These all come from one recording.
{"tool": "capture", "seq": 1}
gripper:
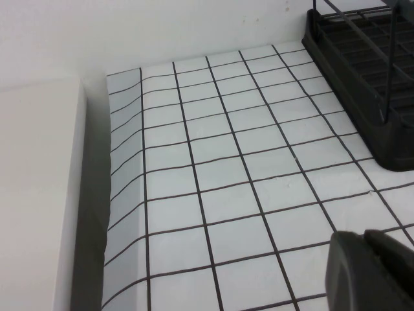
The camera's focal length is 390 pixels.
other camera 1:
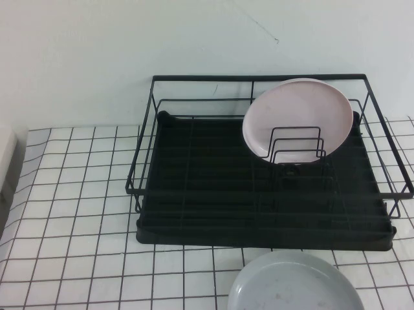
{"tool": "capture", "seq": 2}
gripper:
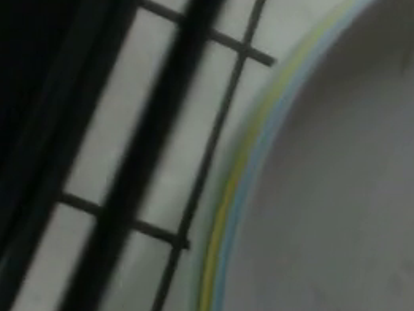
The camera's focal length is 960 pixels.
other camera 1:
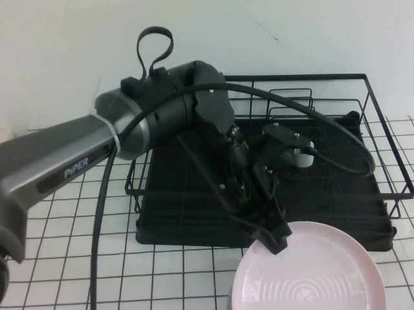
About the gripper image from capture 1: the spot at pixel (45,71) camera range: 56.5 centimeters
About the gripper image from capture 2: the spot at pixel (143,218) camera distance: 25.6 centimeters
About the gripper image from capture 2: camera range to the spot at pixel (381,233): 23.6 centimeters
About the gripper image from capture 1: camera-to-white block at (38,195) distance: 38.6 centimeters
